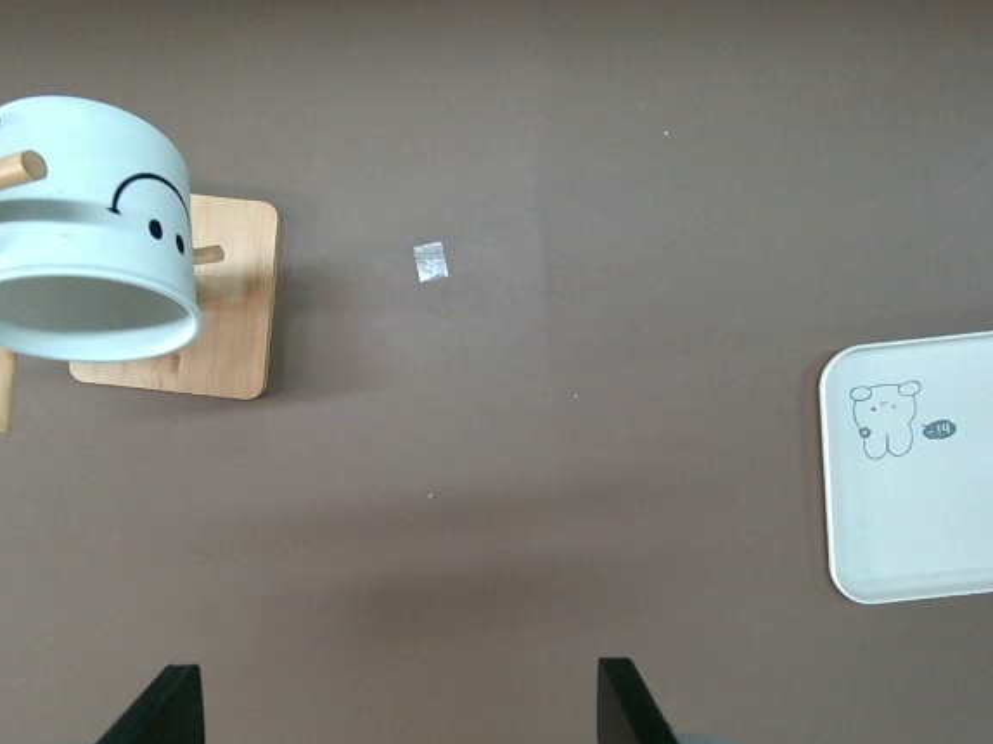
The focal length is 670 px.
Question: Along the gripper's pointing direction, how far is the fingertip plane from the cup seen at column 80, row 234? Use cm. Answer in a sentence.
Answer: For the fingertips to be even with the cup seen at column 80, row 234, the arm must advance 11.1 cm.

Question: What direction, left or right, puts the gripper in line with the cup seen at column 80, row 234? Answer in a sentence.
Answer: Compared with the jaws, the cup seen at column 80, row 234 is off to the left.

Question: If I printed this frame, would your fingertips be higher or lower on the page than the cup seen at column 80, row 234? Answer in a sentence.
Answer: In the frame, the fingertips appear lower than the cup seen at column 80, row 234.

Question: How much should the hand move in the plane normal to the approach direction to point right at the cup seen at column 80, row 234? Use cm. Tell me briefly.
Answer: Go 13.5 cm to the left and 12.8 cm up.

